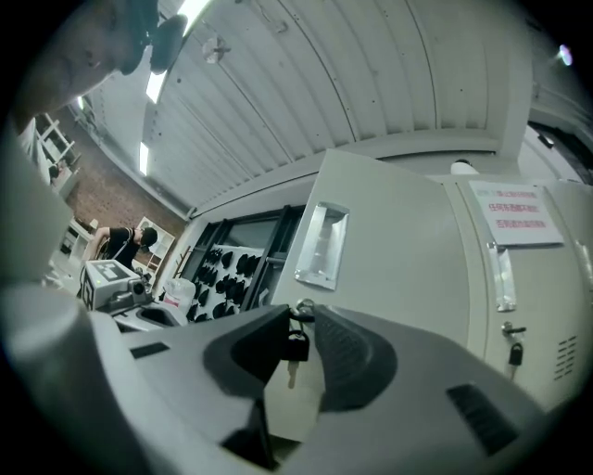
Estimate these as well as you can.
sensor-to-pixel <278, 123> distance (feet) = 3.7
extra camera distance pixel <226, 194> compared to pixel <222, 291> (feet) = 2.6
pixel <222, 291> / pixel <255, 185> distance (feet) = 4.8
